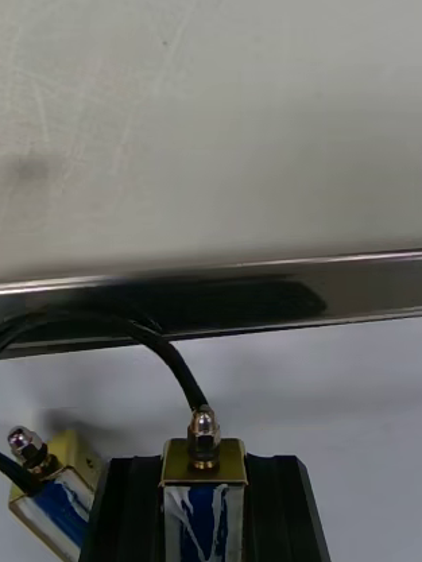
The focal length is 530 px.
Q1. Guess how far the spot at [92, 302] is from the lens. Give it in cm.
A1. about 9.2 cm

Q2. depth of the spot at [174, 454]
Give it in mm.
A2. about 104 mm

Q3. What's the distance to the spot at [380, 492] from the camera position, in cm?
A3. about 14.5 cm

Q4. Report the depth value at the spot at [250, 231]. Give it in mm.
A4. about 124 mm

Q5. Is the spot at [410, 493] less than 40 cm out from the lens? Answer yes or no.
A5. yes

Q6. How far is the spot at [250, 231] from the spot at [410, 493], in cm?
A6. about 8.4 cm

